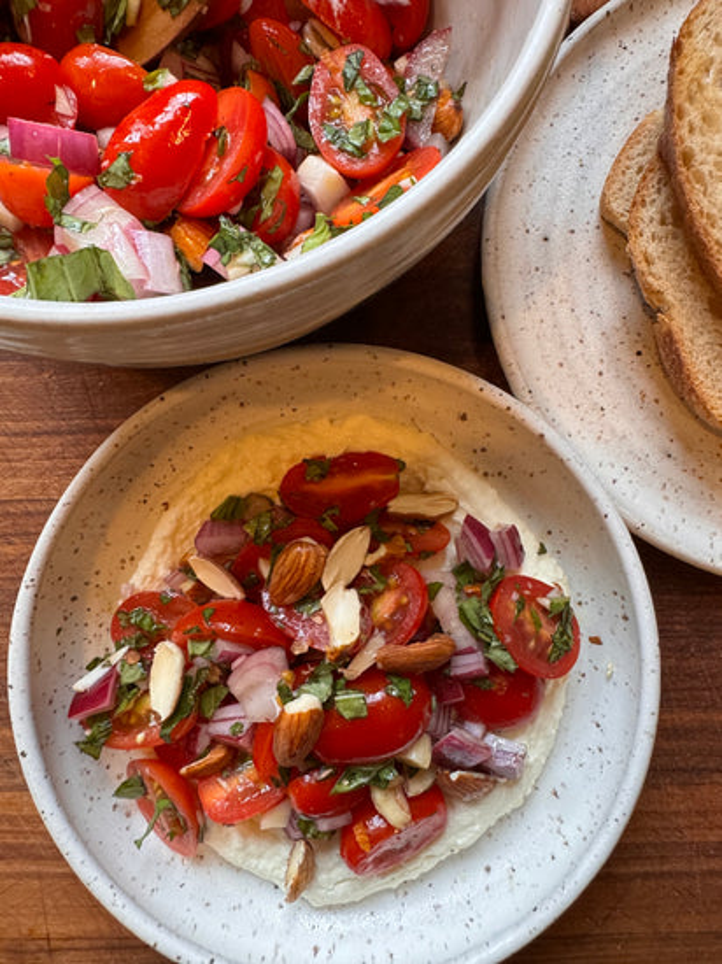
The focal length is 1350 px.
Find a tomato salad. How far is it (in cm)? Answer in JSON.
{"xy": [328, 668], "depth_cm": 34.0}
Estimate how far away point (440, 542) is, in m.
0.354
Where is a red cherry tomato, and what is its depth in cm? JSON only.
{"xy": [160, 148], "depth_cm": 30.0}
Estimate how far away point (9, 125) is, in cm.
30.3
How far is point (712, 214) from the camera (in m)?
0.356
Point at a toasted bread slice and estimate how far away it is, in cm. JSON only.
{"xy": [629, 170], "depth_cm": 36.1}
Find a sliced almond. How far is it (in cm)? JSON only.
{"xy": [416, 654], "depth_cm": 33.4}
